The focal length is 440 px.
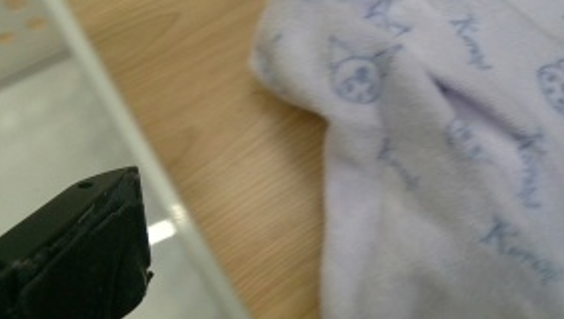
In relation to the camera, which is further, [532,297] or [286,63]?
[286,63]

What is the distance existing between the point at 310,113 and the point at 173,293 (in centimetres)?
11.0

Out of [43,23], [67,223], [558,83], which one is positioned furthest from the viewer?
[43,23]

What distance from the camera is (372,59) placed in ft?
0.613

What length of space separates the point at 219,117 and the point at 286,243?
2.85 inches

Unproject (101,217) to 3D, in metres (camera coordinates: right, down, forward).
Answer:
(-0.030, 0.010, 0.076)

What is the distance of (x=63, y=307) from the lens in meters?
0.066

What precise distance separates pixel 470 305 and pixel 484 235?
1.20 inches

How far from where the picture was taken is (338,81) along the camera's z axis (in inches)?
7.60

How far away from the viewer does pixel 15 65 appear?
0.225 meters

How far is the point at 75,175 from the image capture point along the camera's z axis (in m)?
0.217

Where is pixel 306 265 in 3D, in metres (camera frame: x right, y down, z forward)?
(0.012, 0.051, 0.207)

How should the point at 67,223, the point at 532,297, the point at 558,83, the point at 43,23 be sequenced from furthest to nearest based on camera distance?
the point at 43,23, the point at 558,83, the point at 532,297, the point at 67,223

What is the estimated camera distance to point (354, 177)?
7.73 inches

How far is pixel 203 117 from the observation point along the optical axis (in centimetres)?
22.6

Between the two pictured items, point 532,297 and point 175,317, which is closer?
point 532,297

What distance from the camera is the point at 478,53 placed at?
0.183 metres

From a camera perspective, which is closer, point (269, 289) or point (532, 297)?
point (532, 297)

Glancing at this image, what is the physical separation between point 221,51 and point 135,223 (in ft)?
0.541

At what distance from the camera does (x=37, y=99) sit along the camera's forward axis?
0.226 meters

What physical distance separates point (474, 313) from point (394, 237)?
0.045m

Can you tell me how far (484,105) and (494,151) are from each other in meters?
0.020

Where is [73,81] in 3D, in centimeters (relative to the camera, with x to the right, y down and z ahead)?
(-10.4, -3.9, 22.9)
